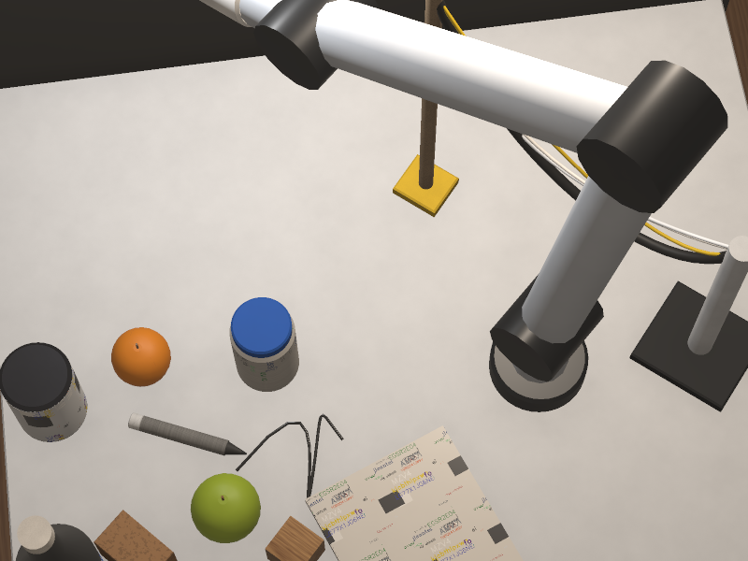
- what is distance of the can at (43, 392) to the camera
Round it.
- Approximately 1.9 metres
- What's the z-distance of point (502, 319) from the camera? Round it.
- Approximately 1.8 metres
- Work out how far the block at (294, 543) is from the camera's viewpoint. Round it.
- Approximately 1.9 metres
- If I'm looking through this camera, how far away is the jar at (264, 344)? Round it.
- Approximately 1.9 metres
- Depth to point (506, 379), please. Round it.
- Approximately 1.9 metres
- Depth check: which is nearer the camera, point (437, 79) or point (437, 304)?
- Point (437, 79)
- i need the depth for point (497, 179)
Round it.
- Approximately 2.1 metres
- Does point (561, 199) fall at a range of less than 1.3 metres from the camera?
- No
